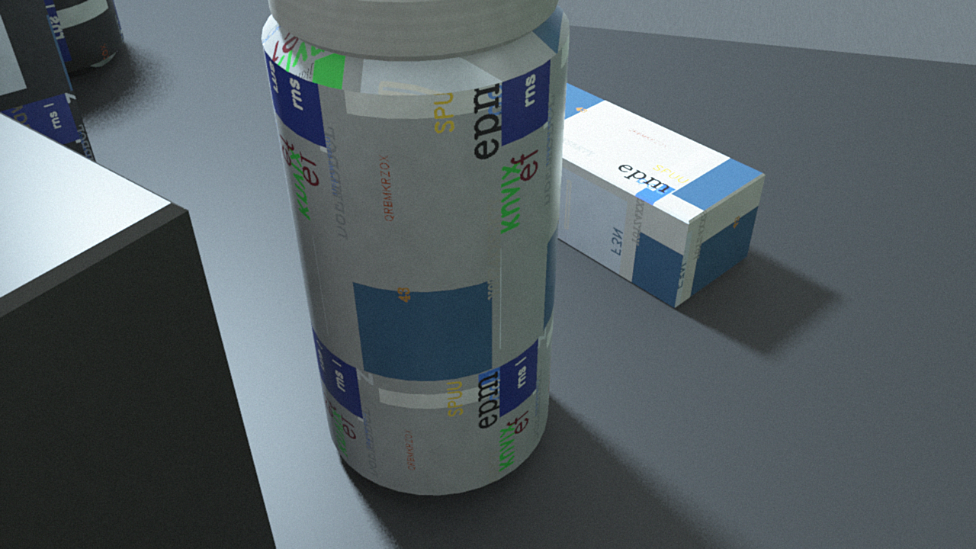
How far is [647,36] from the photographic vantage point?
519 millimetres

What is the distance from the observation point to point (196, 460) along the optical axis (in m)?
0.197

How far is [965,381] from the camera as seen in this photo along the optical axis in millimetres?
300

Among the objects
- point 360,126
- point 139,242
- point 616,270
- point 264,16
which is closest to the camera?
point 139,242

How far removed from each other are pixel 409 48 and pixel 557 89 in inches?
1.58

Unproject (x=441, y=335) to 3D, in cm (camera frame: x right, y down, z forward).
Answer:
(-1.1, 1.5, 21.8)

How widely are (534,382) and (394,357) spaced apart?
0.046m

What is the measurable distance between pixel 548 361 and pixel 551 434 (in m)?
0.036

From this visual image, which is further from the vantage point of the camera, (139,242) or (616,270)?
(616,270)

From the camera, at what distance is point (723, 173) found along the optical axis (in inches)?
12.94

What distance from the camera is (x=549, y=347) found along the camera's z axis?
10.02 inches

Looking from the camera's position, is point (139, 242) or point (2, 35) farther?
point (2, 35)

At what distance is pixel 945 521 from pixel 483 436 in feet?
0.448

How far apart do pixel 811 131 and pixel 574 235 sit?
0.508 feet

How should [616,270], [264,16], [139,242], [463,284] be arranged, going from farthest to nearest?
[264,16] > [616,270] > [463,284] > [139,242]

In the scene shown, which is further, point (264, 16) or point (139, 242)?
point (264, 16)

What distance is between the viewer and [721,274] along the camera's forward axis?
1.128 feet

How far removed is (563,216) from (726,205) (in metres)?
0.066

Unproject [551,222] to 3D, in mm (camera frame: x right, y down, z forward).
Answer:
(16, -13, 222)

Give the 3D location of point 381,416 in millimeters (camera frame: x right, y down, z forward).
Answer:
(-29, 38, 239)

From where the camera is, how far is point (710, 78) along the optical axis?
0.477 metres

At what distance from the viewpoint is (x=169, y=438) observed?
0.188m

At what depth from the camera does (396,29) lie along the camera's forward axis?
171 mm
